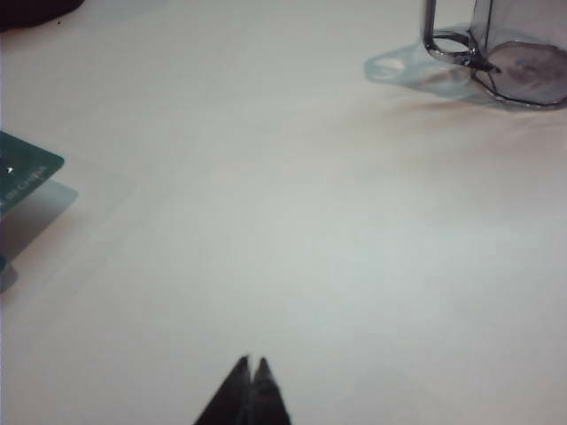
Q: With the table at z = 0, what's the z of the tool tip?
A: around 4.8 cm
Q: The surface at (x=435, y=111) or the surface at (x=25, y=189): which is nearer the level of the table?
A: the surface at (x=435, y=111)
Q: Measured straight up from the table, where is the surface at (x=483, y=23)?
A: around 3.6 cm
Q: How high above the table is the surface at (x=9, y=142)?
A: around 2.9 cm
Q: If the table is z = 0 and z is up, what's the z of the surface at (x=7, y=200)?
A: around 2.7 cm
